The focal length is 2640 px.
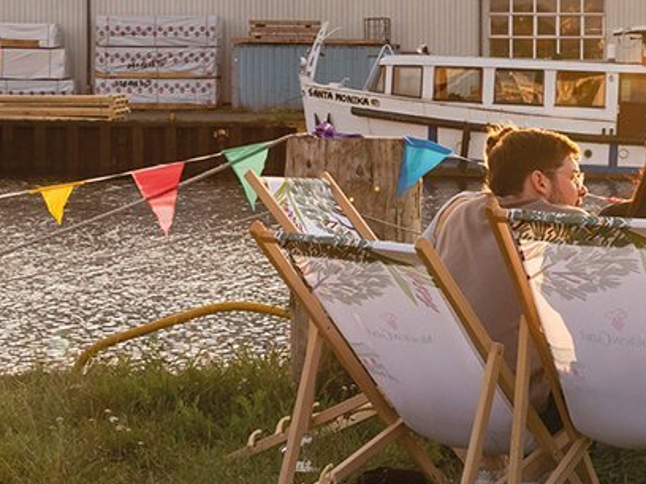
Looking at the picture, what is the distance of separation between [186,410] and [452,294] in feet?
7.53

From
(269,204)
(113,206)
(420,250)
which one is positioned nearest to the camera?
(420,250)

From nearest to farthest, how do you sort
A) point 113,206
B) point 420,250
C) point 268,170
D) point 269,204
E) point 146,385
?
point 420,250, point 269,204, point 146,385, point 113,206, point 268,170

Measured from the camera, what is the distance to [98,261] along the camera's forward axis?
787 inches

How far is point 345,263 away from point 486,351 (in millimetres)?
325

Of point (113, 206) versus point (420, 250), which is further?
point (113, 206)

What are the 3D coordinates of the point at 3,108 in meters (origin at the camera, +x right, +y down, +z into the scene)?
(-4.42, -1.86, 36.97)

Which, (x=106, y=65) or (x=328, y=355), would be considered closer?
(x=328, y=355)

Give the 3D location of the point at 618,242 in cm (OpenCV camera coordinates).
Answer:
(53, 0, 473)

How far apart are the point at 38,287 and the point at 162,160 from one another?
16766mm

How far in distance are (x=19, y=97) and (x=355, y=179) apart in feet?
98.4

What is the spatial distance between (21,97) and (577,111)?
27.9 feet

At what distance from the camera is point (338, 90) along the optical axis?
3402 cm

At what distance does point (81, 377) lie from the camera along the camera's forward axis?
25.4 feet

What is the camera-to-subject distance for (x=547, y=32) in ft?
126

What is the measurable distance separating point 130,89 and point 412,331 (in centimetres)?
3323

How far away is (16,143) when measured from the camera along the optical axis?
36.0m

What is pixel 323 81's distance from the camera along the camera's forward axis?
123 feet

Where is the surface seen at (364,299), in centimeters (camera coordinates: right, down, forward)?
(8, 11, 514)

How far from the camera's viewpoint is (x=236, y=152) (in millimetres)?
9274

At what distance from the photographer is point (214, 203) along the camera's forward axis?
2878 centimetres

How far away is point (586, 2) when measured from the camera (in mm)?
38277

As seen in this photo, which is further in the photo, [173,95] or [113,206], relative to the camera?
[173,95]
